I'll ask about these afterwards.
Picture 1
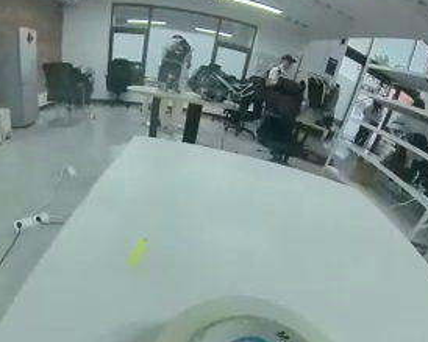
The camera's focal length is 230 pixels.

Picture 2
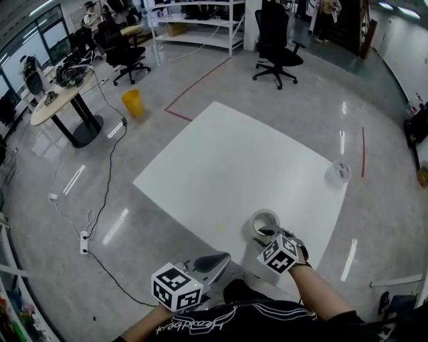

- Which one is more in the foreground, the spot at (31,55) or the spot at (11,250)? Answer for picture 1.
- The spot at (11,250).
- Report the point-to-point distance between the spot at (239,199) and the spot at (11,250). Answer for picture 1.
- 142.7 centimetres.
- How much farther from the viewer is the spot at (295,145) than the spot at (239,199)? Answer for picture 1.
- 246.9 centimetres.
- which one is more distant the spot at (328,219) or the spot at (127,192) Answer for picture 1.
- The spot at (328,219).
